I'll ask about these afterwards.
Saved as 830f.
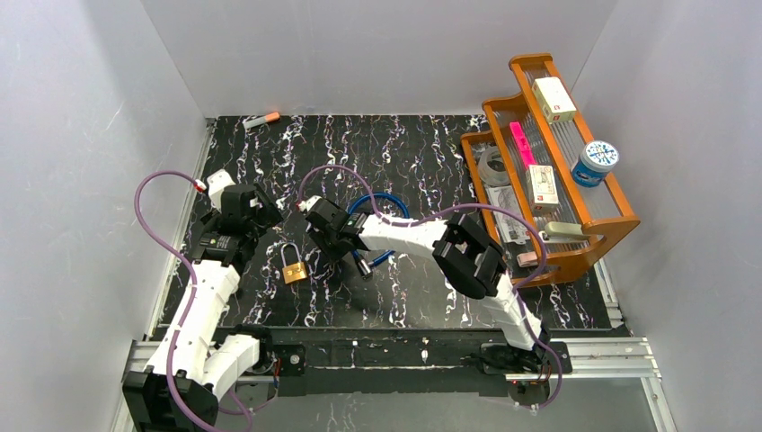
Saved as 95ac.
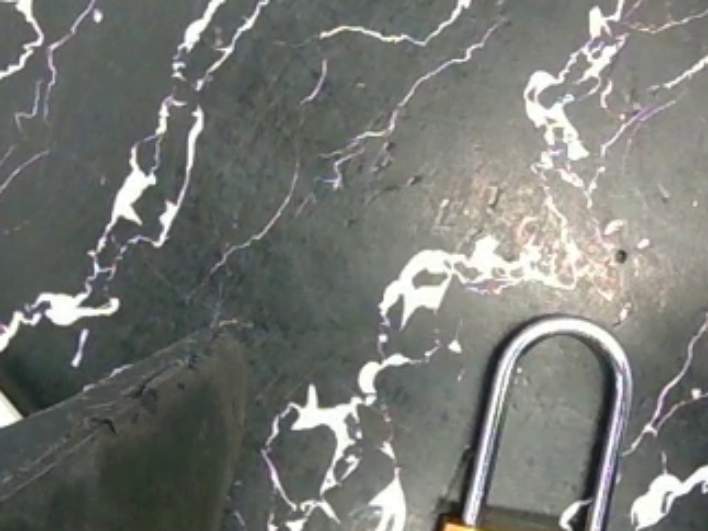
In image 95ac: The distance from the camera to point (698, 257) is 12 inches.
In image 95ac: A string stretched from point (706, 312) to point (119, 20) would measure 8 inches.
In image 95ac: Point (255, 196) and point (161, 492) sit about 7 inches from each other.
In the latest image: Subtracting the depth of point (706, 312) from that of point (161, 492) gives -7 inches.
